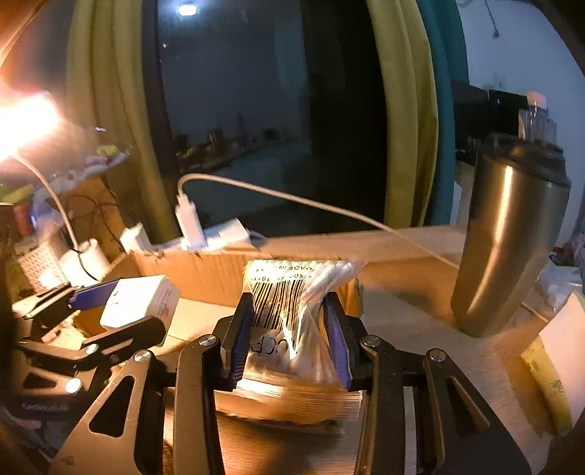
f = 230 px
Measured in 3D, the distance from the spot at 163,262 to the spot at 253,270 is 5.9 inches.
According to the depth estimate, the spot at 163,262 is 8.8 inches from the camera.
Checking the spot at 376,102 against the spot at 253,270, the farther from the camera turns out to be the spot at 376,102.
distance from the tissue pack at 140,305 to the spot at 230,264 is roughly 3.8 inches
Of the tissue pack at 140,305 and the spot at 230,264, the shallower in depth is the tissue pack at 140,305.
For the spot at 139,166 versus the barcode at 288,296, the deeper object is the spot at 139,166.
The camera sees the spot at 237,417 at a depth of 5.0 inches.
